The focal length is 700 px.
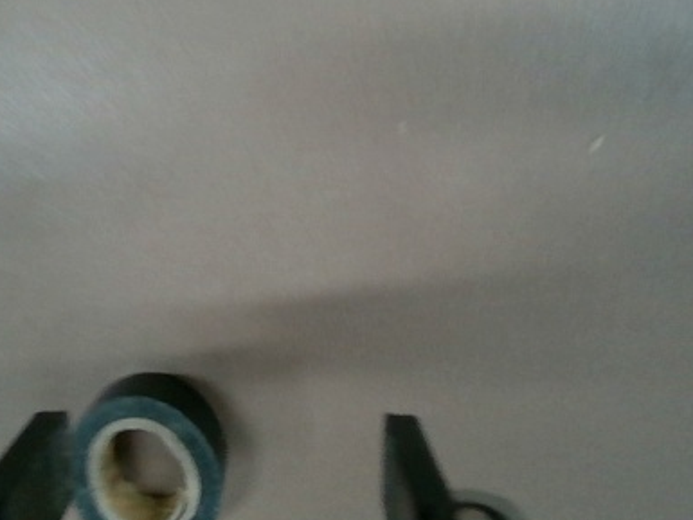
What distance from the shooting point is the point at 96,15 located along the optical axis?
200 mm

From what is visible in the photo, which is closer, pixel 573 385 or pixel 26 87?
pixel 26 87

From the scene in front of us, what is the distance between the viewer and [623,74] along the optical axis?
21.1cm

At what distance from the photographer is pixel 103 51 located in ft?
0.664

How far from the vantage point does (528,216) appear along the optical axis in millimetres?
220

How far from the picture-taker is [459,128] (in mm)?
213

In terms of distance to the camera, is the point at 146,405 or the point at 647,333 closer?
the point at 146,405

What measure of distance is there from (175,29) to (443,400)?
0.471ft

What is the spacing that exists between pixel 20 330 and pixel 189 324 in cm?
5.7

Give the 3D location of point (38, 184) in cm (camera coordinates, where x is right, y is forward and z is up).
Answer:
(-9.7, 21.1, 2.4)

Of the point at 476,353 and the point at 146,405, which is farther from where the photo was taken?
the point at 476,353

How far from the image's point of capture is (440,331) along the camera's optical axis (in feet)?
0.744

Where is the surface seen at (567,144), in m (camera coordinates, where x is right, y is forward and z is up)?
(0.066, 0.215, 0.035)

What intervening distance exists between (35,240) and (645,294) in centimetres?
19.2

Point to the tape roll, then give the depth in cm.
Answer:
[150, 465], 23.0 cm

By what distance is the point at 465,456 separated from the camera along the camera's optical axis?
0.776 ft

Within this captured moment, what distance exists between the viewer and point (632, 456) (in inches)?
9.39

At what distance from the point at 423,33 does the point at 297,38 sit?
0.122 ft
